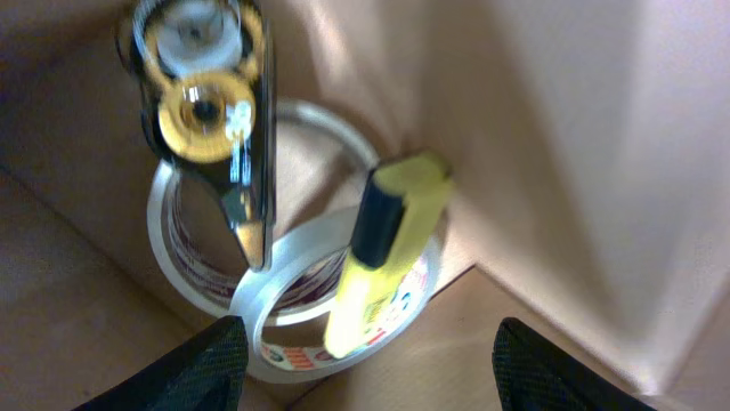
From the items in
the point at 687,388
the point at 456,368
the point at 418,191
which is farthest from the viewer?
the point at 456,368

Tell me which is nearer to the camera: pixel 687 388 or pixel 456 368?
pixel 687 388

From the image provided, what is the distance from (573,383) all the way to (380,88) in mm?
128

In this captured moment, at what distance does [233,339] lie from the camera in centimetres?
8.8

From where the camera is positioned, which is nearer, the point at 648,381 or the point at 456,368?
the point at 648,381

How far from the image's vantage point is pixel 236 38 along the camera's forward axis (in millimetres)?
118

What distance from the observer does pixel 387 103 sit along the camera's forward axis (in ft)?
0.523

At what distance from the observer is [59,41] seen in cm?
11.7

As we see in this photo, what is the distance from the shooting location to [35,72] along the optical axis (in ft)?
0.405

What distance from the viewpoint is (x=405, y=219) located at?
0.098 metres

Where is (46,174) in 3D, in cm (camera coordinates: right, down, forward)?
(-11.9, -1.2, 13.5)

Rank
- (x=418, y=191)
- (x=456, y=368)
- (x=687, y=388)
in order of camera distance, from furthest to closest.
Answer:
(x=456, y=368)
(x=687, y=388)
(x=418, y=191)

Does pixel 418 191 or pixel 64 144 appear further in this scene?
pixel 64 144

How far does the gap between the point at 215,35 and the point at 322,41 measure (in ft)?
0.150

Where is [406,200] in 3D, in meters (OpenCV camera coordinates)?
(0.010, -0.001, 0.093)

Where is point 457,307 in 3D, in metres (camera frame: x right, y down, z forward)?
(0.046, 0.051, 0.187)

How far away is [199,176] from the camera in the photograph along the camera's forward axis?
109 mm

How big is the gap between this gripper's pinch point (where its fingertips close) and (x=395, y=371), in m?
0.095

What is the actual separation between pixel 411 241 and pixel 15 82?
0.140m

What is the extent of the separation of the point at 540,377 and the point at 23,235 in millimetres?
159

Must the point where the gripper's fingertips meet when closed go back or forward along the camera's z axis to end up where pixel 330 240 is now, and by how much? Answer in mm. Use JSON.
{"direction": "forward", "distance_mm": 30}

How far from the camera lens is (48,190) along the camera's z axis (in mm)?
137

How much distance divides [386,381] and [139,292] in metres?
0.117

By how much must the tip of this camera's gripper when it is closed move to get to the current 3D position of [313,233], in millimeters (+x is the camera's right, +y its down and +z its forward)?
(-17, -25, 29)

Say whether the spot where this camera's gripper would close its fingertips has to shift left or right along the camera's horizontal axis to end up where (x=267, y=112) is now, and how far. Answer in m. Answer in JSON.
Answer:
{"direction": "left", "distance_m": 0.030}

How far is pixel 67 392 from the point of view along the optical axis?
0.337 ft

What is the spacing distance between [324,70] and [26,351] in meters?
0.133
